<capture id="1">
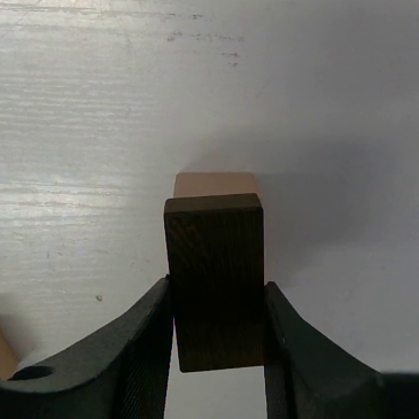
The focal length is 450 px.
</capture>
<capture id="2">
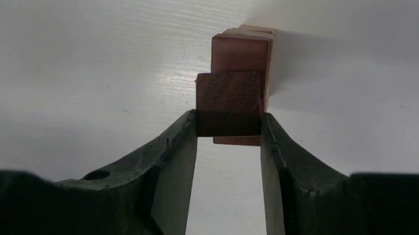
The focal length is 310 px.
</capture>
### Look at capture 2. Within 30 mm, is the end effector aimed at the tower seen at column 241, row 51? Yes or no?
yes

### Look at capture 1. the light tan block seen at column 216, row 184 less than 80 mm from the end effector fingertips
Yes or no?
yes

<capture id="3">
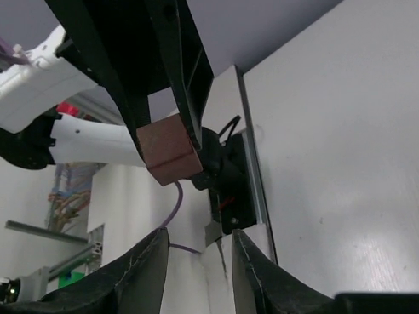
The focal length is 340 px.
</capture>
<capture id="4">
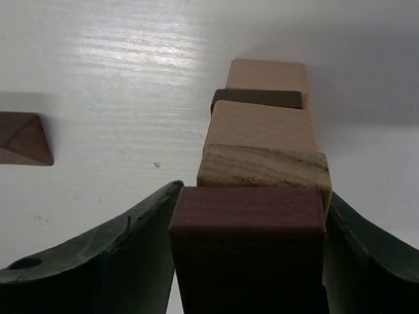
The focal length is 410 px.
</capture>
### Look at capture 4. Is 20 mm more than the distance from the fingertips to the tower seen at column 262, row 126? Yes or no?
no

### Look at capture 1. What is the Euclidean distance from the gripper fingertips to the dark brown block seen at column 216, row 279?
The fingertips are 9 mm from the dark brown block seen at column 216, row 279.

